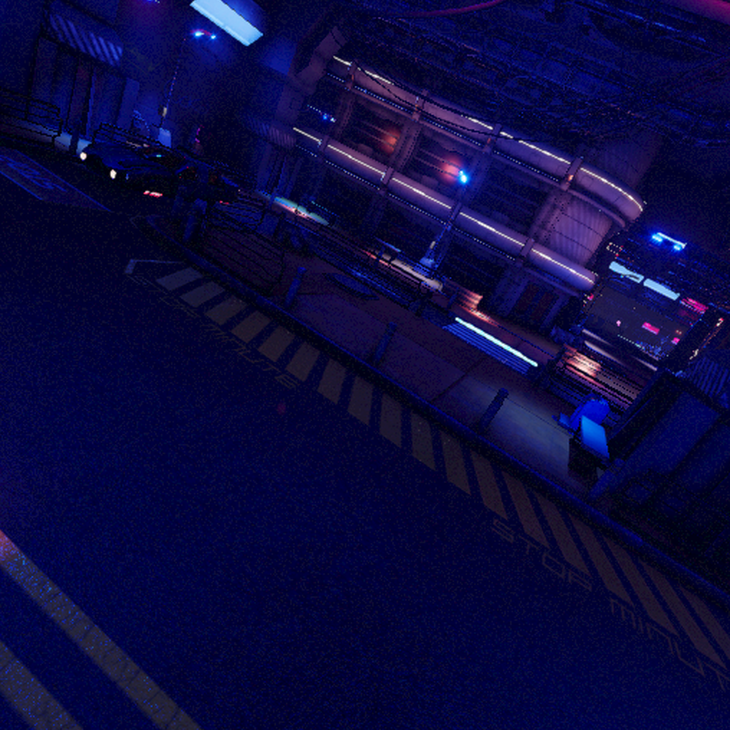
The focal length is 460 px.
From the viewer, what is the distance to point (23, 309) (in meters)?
6.94

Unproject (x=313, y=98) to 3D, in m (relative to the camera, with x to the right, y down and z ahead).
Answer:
(-3.39, -17.90, 31.68)

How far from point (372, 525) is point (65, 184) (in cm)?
1320

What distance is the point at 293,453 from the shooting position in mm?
6678

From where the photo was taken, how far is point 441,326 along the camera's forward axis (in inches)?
706

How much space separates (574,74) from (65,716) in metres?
23.0

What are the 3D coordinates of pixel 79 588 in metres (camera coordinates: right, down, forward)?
(-2.32, 1.83, 3.76)

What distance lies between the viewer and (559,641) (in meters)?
5.58

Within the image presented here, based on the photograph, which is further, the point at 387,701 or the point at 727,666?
the point at 727,666

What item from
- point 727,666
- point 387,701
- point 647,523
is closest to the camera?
point 387,701

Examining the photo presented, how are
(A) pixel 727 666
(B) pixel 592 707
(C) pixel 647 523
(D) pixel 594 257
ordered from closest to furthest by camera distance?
(B) pixel 592 707 → (A) pixel 727 666 → (C) pixel 647 523 → (D) pixel 594 257

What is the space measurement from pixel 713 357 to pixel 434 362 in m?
6.86

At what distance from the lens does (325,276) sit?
1650cm

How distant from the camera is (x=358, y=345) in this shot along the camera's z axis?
1156 centimetres

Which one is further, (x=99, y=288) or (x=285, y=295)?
(x=285, y=295)

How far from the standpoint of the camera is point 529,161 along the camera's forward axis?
25888 millimetres

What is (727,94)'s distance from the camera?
61.0 feet

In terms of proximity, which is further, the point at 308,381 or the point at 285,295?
the point at 285,295

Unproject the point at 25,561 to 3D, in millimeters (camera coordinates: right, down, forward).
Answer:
(-2759, 1601, 3773)

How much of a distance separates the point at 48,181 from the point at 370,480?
1235 centimetres

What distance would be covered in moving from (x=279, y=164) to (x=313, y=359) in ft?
78.2

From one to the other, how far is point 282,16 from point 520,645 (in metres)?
32.2

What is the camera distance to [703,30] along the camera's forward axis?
857 centimetres
